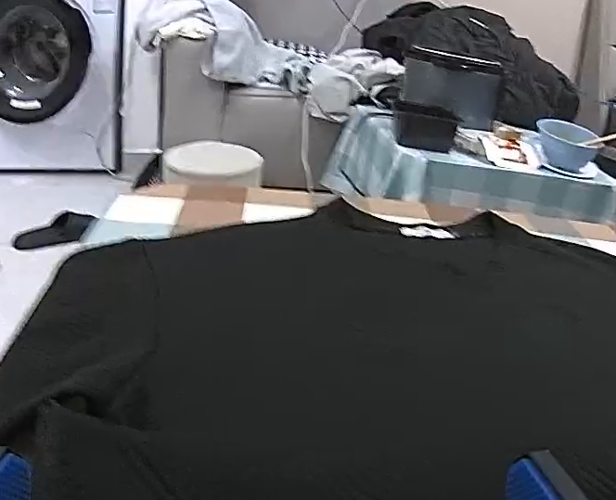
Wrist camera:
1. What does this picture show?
A black garment is spread out on a checked surface, with a washing machine, piled clothes and a second table with a checked cloth behind it.
2. Range to the surface at x=236, y=30? Report lengths in metres. Return JSON.
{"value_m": 2.16}
3. Need depth of the surface at x=150, y=335 from the camera. Report lengths in metres. Return JSON.
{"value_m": 0.49}
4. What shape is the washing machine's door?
Round
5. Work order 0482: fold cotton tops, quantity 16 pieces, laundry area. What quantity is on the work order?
16 pieces
6. which is deeper the surface at x=76, y=133 or the checked table at x=190, y=215
Return JSON.
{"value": "surface at x=76, y=133"}
7. Now find how far the surface at x=6, y=237 is from the checked table at x=190, y=215. Report lengths in metres. Return JSON.
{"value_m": 1.53}
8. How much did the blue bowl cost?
The photo can't tell
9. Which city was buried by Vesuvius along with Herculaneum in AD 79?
Pompeii was buried by that eruption of Vesuvius.
